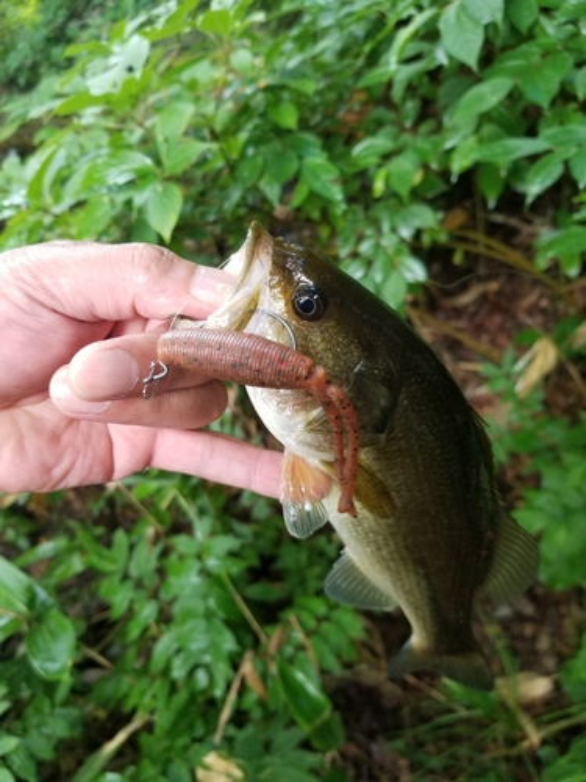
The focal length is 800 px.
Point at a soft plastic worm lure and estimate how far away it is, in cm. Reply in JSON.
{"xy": [266, 374], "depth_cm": 27.8}
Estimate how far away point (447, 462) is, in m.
0.367
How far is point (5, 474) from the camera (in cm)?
40.6
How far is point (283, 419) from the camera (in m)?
0.336
